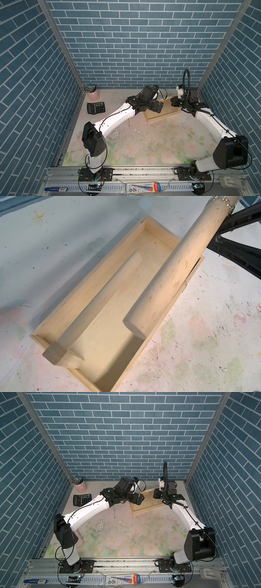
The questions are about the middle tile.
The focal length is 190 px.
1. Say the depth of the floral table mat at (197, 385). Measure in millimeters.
About 338 mm
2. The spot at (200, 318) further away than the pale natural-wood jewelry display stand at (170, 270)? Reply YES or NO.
YES
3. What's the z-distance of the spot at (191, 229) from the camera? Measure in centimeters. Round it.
About 14 cm
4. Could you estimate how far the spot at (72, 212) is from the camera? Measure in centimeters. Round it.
About 43 cm
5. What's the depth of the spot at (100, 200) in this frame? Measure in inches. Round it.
About 18 in
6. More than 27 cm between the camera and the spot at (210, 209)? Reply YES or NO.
NO
